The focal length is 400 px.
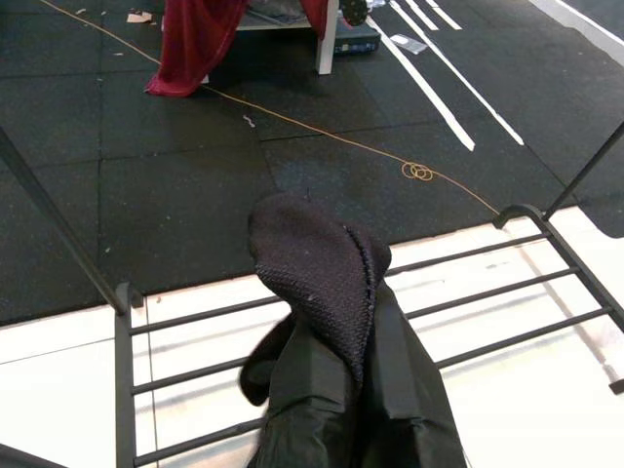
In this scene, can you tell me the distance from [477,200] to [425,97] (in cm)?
48.0

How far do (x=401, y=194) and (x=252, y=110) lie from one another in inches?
21.18

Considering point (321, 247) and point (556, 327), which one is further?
point (556, 327)

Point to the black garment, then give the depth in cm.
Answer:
(331, 323), 6.9 cm

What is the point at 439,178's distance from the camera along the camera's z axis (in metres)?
1.15

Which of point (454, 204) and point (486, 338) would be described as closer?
point (486, 338)

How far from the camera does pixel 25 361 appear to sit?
73.1 cm

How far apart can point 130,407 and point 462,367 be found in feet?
2.07

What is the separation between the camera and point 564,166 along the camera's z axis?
1.25m

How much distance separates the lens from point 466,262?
3.245 ft

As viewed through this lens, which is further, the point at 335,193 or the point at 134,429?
the point at 335,193

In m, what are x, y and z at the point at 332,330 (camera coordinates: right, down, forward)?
(0.003, 0.017, 0.068)

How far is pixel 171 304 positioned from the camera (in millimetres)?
830

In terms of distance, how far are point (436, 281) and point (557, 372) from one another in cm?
31.2

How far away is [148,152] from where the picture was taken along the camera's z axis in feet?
3.53

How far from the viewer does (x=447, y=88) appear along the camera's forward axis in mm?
1444

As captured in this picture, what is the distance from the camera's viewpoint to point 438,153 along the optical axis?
1212 mm

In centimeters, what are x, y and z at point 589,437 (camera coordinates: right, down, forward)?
(53.6, 40.1, 77.1)
